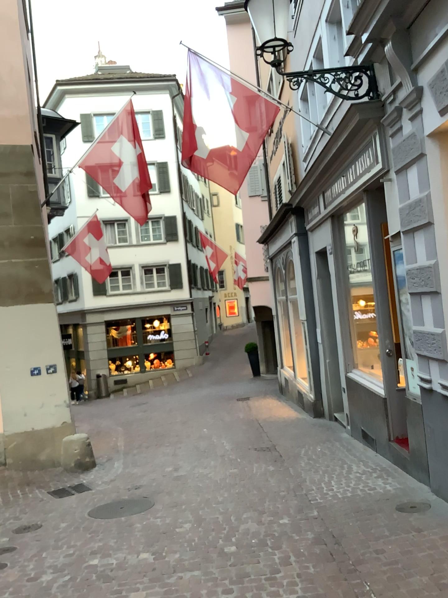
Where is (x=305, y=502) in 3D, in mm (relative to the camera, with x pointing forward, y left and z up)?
(4641, -766, -1938)

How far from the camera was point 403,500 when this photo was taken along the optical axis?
440 cm

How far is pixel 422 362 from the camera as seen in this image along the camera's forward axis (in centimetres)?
443

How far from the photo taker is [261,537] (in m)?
3.95

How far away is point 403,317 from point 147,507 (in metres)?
3.08

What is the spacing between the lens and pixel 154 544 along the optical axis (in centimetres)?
402

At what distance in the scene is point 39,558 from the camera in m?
3.98

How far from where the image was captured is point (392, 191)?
453 cm

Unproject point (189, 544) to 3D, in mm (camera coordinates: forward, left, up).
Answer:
(3941, 267, -1976)

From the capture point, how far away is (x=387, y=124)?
4.52m

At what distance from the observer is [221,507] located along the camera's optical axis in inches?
186

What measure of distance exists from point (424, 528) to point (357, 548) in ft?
1.99

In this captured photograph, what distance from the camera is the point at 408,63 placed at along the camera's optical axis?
4000 mm

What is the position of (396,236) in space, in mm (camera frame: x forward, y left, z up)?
(4488, -1554, 505)
